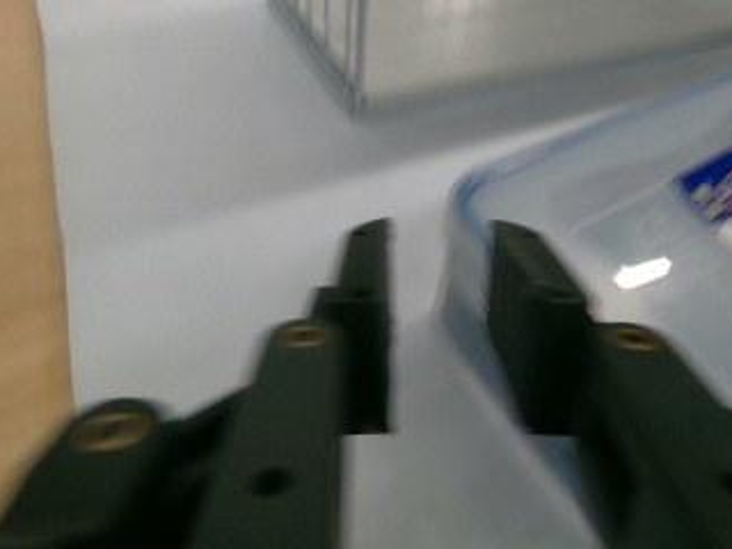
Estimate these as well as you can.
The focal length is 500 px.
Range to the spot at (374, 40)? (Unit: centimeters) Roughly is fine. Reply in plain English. From the viewpoint of this photo, the spot at (374, 40) is 31 cm away.
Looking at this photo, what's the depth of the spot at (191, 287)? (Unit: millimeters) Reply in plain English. The spot at (191, 287) sits 206 mm from the camera.
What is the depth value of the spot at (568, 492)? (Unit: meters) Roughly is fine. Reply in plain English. The spot at (568, 492) appears at a camera distance of 0.16 m.
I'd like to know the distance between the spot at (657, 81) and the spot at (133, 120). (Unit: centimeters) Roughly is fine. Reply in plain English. The spot at (133, 120) lies at a distance from the spot at (657, 81) of about 33 cm.
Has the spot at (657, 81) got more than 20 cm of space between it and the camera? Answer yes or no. yes
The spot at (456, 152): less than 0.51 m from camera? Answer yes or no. yes
